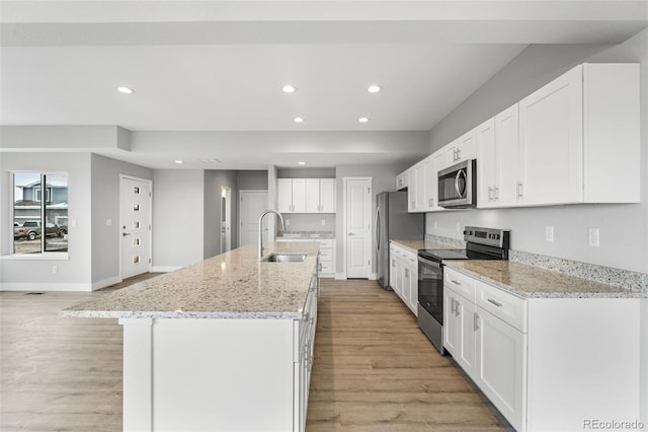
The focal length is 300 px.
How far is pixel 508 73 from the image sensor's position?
2699 mm

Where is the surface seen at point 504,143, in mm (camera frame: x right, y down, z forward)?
(1379, -552, 2285)

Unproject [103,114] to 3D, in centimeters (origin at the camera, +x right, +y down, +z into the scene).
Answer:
(-294, -136, 400)

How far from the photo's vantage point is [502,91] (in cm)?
279

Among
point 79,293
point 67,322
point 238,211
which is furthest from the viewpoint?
point 238,211

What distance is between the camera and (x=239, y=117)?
4.13m

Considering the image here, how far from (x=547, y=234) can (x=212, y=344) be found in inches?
93.0

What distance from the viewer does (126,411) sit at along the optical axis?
4.24ft

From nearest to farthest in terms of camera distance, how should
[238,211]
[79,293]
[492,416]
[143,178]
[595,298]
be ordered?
[595,298] → [492,416] → [79,293] → [143,178] → [238,211]

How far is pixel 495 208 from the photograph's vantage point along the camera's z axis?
2.68 metres

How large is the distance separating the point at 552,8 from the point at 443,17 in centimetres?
57

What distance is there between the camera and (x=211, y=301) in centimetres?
137

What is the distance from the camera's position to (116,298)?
1409 mm

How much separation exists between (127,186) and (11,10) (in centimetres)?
476

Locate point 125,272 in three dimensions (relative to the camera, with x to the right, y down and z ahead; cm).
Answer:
(-391, 110, 588)

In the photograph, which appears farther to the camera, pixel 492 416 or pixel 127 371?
pixel 492 416

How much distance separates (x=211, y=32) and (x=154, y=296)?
1501 mm

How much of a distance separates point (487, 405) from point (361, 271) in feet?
13.3

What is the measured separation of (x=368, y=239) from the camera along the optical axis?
20.0ft

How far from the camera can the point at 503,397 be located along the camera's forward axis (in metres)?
1.79

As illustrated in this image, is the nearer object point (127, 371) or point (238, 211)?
point (127, 371)

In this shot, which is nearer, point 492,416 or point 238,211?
point 492,416

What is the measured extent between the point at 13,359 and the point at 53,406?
1113mm
